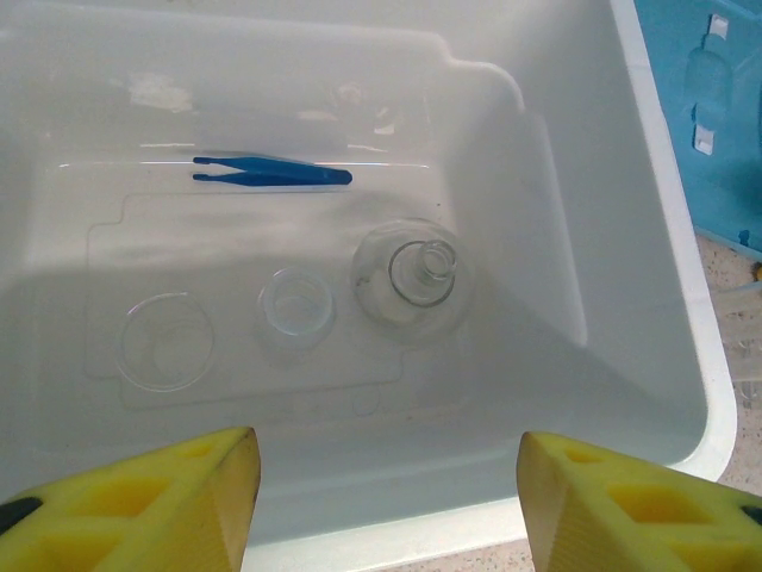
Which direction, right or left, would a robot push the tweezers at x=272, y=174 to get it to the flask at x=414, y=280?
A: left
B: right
B
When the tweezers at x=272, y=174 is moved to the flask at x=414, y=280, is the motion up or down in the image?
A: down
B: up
A
